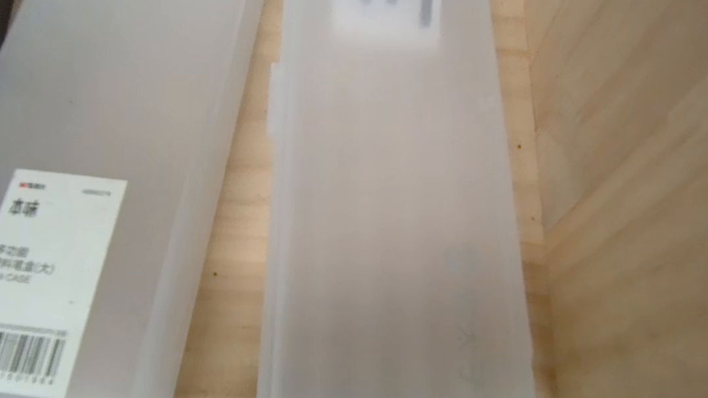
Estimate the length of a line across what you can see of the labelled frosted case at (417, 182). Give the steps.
Actual span: about 7.3 cm
Edge pixels: (272, 182), (511, 182)
Span in the image = 511 - 272 = 239 px
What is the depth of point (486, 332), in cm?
12.1
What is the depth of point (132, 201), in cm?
12.4
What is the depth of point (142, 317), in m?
0.11
